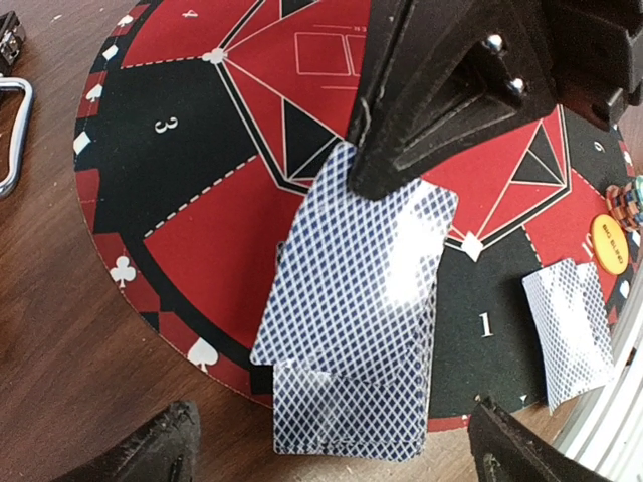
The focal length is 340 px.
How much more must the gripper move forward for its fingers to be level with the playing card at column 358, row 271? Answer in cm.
Close to 4.1 centimetres.

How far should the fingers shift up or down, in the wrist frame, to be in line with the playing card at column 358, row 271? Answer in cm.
Around 3.1 centimetres up, I think.

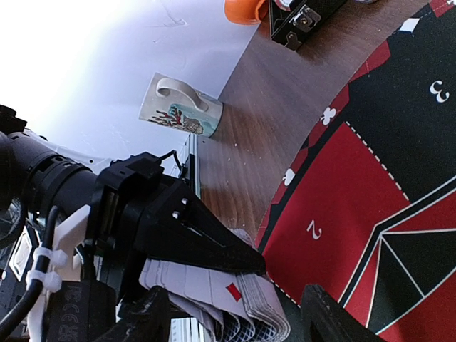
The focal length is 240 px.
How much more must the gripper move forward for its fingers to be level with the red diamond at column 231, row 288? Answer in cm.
Close to 1.8 centimetres.

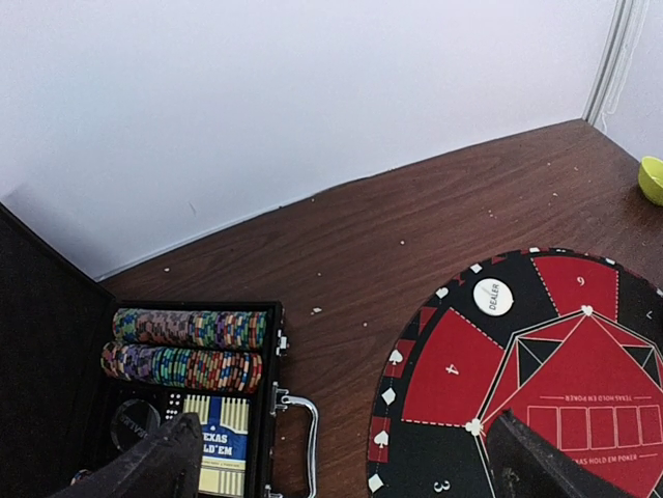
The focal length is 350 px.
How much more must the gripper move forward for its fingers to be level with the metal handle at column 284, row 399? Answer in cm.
Close to 15.0 centimetres.

